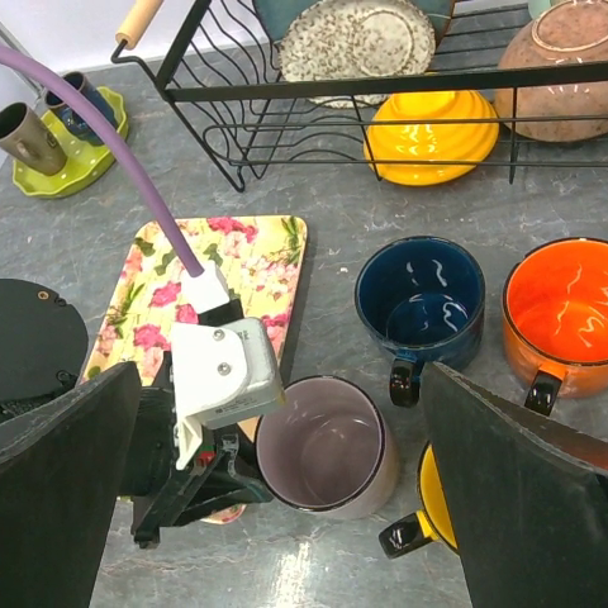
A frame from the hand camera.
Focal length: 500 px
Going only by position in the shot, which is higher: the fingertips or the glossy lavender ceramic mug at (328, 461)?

The fingertips are higher in the shot.

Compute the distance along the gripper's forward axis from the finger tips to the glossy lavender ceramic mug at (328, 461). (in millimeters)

Approx. 75 millimeters.

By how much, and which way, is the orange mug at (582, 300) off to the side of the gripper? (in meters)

Looks like 0.221 meters right.

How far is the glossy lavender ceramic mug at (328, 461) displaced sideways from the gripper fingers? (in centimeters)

It comes to 3.6 centimeters right.

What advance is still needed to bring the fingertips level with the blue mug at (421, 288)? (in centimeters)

I'd say 19.2 centimeters.

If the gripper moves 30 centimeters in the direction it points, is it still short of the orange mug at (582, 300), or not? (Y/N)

N.

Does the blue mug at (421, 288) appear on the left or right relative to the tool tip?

Right for the blue mug at (421, 288).

